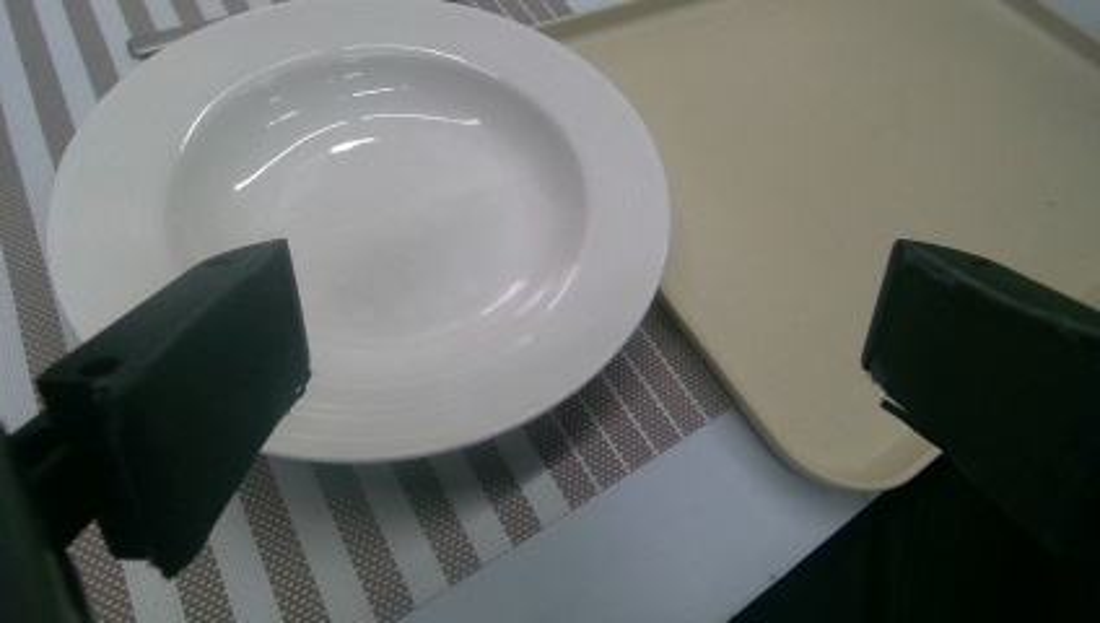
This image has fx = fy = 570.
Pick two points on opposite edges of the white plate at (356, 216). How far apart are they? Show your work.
True span ~ 20.7 cm
Opposite edges: (47, 231), (670, 231)
Span in pixels = 670 - 47 = 623 px
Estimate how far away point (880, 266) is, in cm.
25.7
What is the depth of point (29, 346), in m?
0.191
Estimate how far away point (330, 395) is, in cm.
17.2
